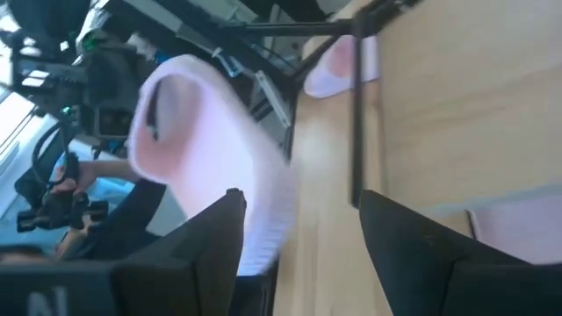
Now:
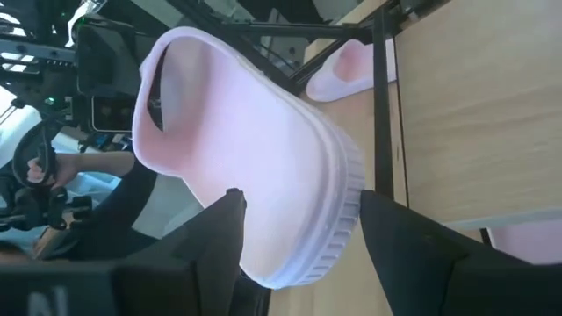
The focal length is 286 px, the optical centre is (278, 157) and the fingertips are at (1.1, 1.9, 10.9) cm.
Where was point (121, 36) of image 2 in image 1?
[124, 58]
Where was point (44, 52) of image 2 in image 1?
[58, 70]
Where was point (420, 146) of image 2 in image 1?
[397, 141]
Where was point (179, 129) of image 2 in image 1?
[173, 140]
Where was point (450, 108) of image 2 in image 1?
[424, 104]
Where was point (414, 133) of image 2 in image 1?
[393, 130]
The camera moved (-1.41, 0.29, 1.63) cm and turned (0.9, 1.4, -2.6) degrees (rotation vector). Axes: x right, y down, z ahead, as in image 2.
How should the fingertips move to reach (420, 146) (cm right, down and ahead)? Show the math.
Same point in image 1: (397, 141)
Lens distortion: small
With the camera's turn undone = (397, 141) rotated by (-0.9, -1.4, 2.6) degrees = (389, 151)
Parallax in x = 389 - 420 = -31 px
Pixels from centre = 389 - 278 = 111 px
Depth = (focal length × move right - pixels from centre × move ahead) / parallax = (286 × (-1.41) - 111 × 1.63) / (-31) = (-403.26 - 180.93) / (-31) = -584.19 / (-31) = 18.8 cm
Right of the camera = (x - centre x) × depth / focal length = (420 - 278) × 18.8 / 286 = 9.3 cm
Down from the camera = (y - centre y) × depth / focal length = (146 - 157) × 18.8 / 286 = -0.7 cm
Offset = (right, down, depth) - fingertips = (9.3, -0.7, 18.8) - (1.1, 1.9, 10.9) = (8.2, -2.6, 7.9) cm
Would closing now pinch that exact spot? no
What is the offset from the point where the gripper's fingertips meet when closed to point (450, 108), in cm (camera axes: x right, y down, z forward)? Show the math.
Same point in image 1: (424, 104)
Lens distortion: small
With the camera's turn undone = (424, 104) rotated by (-0.9, -1.4, 2.6) degrees = (417, 116)
Parallax in x = 417 - 450 = -33 px
Pixels from centre = 417 - 278 = 139 px
Depth = (focal length × move right - pixels from centre × move ahead) / parallax = (286 × (-1.41) - 139 × 1.63) / (-33) = (-403.26 - 226.57) / (-33) = -629.83 / (-33) = 19.1 cm
Right of the camera = (x - centre x) × depth / focal length = (450 - 278) × 19.1 / 286 = 11.5 cm
Down from the camera = (y - centre y) × depth / focal length = (108 - 157) × 19.1 / 286 = -3.3 cm
Offset = (right, down, depth) - fingertips = (11.5, -3.3, 19.1) - (1.1, 1.9, 10.9) = (10.4, -5.2, 8.2) cm
Would closing now pinch that exact spot? no
